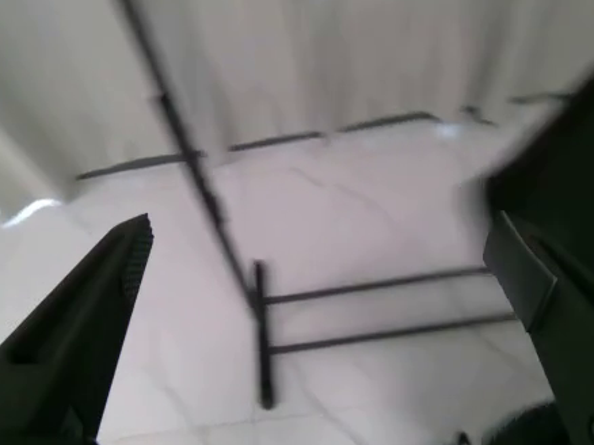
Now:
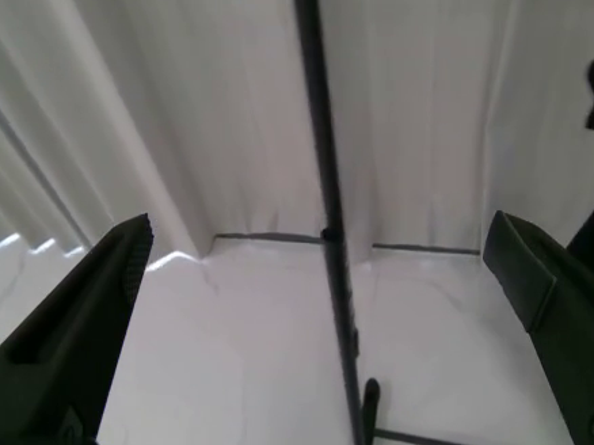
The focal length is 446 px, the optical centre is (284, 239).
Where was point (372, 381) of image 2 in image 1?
[257, 263]
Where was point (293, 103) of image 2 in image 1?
[115, 17]
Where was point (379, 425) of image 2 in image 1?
[268, 294]
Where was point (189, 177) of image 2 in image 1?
[26, 119]
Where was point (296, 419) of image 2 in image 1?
[198, 314]
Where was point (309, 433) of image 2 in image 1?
[213, 320]
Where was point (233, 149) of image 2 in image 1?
[67, 80]
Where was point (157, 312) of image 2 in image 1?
[36, 265]
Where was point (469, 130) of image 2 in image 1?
[287, 19]
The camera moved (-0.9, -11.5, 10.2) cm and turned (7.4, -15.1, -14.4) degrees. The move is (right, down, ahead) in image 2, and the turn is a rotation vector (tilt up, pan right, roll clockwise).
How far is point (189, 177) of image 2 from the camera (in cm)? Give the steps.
In image 1: (26, 119)
Lens distortion: small
Without the rotation = (26, 119) rotated by (-7.4, 15.1, 14.4) degrees = (194, 148)
Disparity in y = 148 - 177 = -29 px
Pixels from centre = 148 - 239 = -91 px
Depth = (focal length * move down - pixels from centre * move ahead) / disparity = (446 * (-11.5) - (-91) * 10.2) / (-29) = (-5129 - (-928.2)) / (-29) = -4200.8 / (-29) = 144.9 cm
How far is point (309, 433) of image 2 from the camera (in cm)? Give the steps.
In image 1: (213, 320)
Lens distortion: small
Without the rotation = (213, 320) rotated by (-7.4, 15.1, 14.4) degrees = (304, 374)
Disparity in y = 374 - 433 = -59 px
Pixels from centre = 374 - 239 = 135 px
Depth = (focal length * move down - pixels from centre * move ahead) / disparity = (446 * (-11.5) - 135 * 10.2) / (-59) = (-5129 - 1377) / (-59) = -6506 / (-59) = 110.3 cm
